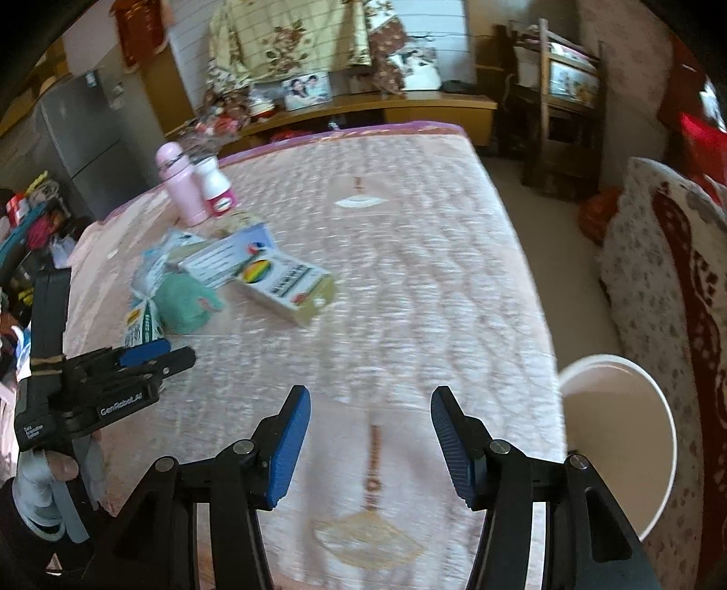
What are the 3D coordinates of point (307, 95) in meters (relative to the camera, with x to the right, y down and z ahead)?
(-0.309, -1.209, 1.110)

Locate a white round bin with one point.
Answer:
(623, 436)

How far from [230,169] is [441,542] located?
0.797 metres

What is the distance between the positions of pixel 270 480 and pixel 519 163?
178.2 centimetres

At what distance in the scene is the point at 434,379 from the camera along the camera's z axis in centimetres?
20.1

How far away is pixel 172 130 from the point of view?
126.7cm

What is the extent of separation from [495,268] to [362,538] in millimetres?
258

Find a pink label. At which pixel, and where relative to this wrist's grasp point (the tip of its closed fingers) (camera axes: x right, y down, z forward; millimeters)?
(222, 204), offset (-233, -228, 255)

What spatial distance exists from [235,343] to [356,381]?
12.8 centimetres

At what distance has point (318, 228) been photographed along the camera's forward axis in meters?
0.336

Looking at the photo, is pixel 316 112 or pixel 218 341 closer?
pixel 218 341

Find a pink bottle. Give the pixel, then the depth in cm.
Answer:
(180,186), 35.3 cm

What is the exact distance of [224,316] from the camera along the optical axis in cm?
27.3

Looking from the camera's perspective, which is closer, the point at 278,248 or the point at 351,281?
the point at 351,281

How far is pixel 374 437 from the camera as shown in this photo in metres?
0.182

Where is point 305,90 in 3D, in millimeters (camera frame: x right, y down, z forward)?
(-324, -1235, 1090)

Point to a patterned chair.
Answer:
(659, 282)

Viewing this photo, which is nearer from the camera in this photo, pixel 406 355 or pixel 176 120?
pixel 406 355

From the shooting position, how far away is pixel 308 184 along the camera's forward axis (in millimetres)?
423

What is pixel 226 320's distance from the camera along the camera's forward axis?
0.269m

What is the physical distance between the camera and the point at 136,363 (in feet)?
0.638

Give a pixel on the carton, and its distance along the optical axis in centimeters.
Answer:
(141, 327), 22.8 centimeters
